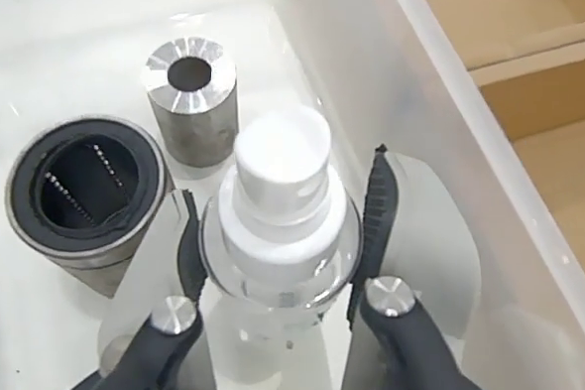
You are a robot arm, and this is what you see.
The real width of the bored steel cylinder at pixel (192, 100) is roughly 3.3 centimetres.
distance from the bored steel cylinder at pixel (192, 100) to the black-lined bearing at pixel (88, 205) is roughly 6.0 centimetres
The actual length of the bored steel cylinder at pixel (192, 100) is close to 5.7 centimetres.
